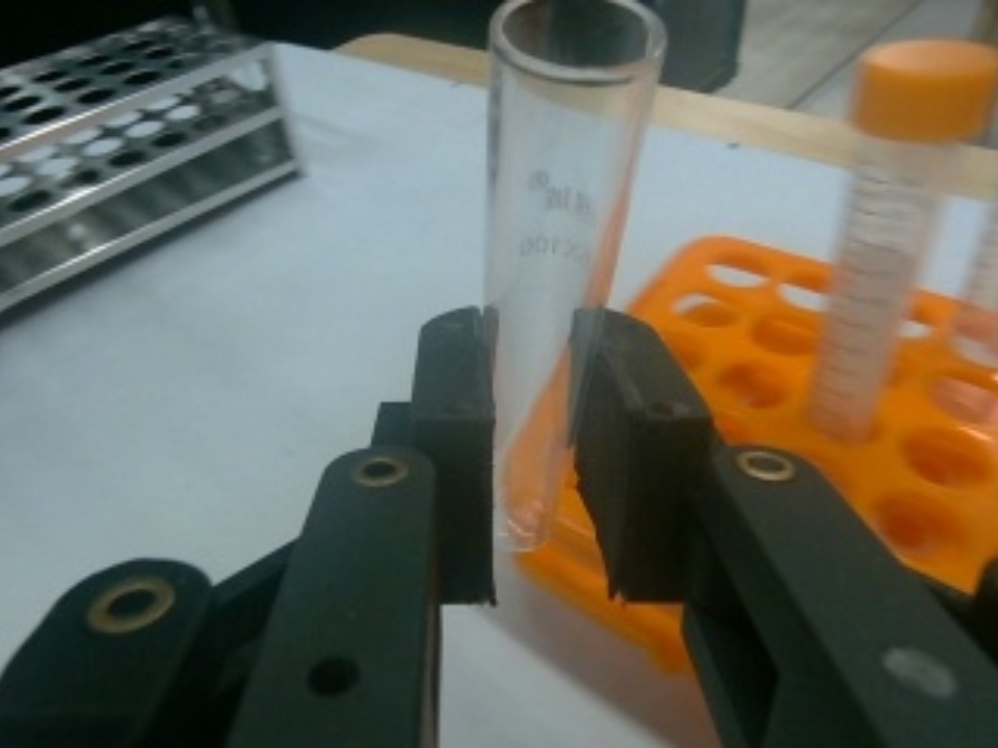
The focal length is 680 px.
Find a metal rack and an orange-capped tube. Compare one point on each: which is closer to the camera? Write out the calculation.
Metal rack: pixel (4, 179), depth ~ 29.8 cm
Orange-capped tube: pixel (930, 82), depth ~ 10.8 cm
Comparison: 10.8 < 29.8
Closer: orange-capped tube
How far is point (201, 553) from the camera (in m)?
0.210
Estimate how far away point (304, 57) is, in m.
0.531
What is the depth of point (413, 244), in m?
0.325
